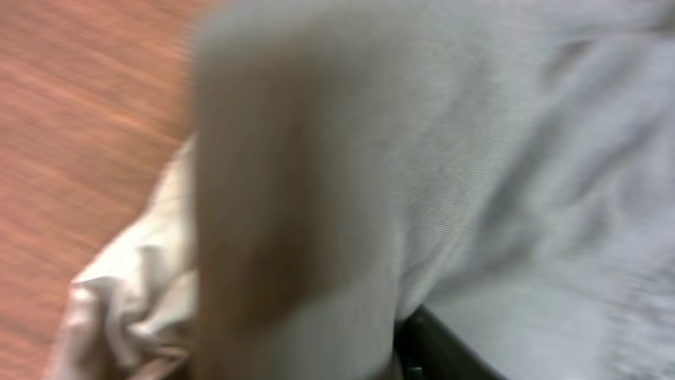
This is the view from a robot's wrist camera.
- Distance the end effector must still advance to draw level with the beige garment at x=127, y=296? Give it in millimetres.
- About 44 mm, forward only.
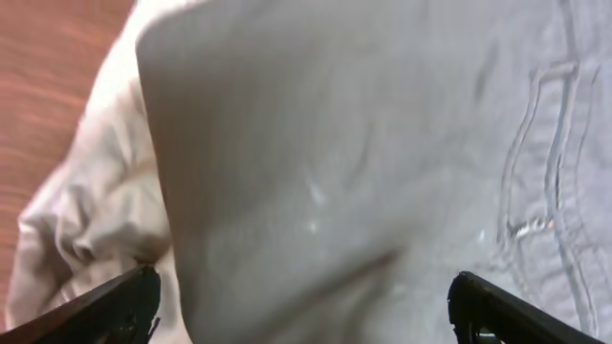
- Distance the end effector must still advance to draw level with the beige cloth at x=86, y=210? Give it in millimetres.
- About 75 mm, forward only.
